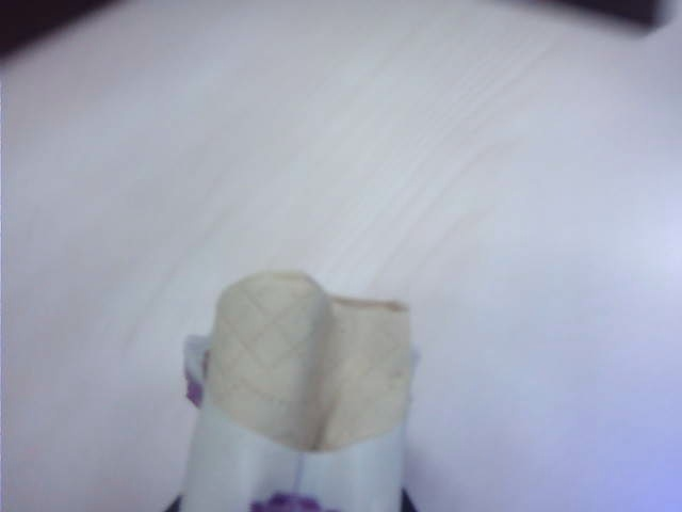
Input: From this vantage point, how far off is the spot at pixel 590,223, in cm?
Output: 18.4 centimetres
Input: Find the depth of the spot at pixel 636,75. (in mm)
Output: 257 millimetres
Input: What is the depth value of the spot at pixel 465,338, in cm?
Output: 14.8 centimetres
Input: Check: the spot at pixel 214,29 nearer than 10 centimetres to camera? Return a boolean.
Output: False
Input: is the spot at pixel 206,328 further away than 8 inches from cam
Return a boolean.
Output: False
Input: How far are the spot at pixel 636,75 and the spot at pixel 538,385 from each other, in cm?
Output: 20.2 centimetres
